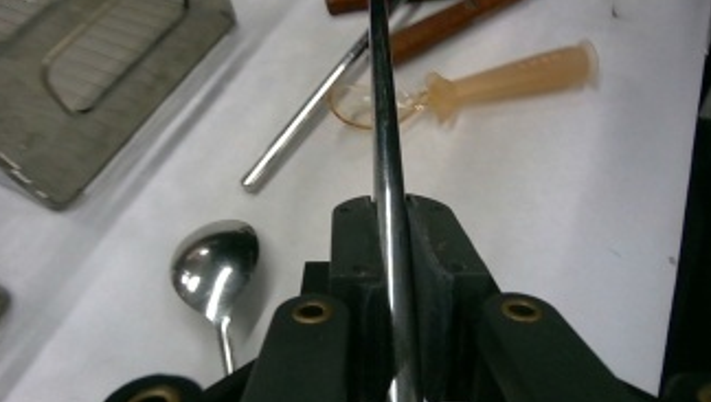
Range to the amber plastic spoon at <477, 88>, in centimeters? about 22.5 centimeters
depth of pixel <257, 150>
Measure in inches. about 9.1 inches
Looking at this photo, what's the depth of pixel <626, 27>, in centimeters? about 25.5 centimeters
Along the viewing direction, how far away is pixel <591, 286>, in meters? about 0.182 meters
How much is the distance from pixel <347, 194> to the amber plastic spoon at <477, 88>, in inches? about 3.1 inches
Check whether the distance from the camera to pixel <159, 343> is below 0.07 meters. no
